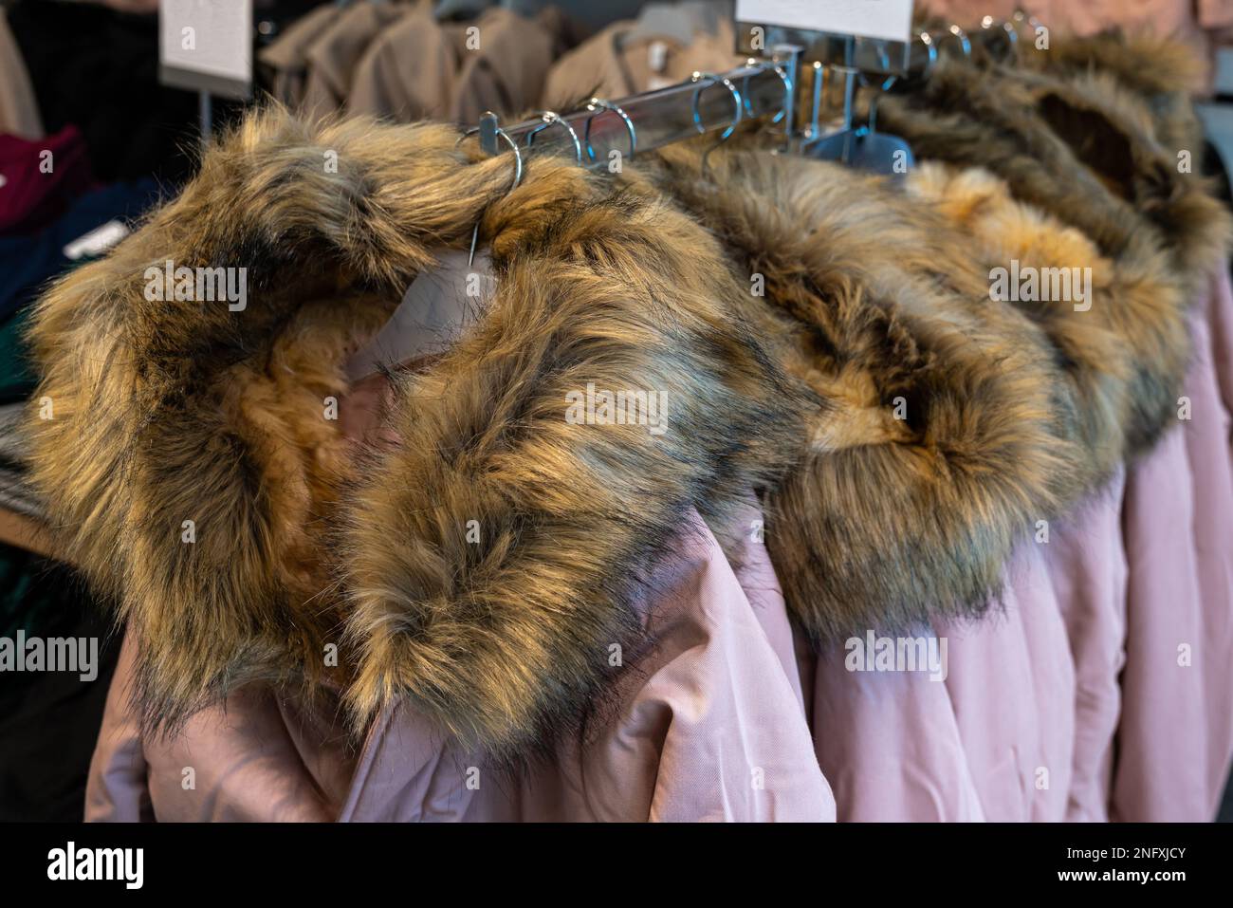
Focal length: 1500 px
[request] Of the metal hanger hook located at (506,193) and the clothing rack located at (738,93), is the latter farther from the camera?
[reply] Yes
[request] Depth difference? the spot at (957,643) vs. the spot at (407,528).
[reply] Approx. 9.1 inches
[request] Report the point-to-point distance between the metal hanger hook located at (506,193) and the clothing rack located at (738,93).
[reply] Approx. 12.8 inches
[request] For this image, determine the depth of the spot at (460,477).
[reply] Approx. 35.8 inches
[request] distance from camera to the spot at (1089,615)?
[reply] Approx. 52.0 inches
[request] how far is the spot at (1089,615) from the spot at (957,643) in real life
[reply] Approx. 9.2 inches
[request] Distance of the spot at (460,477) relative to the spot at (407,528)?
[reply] Approx. 1.8 inches
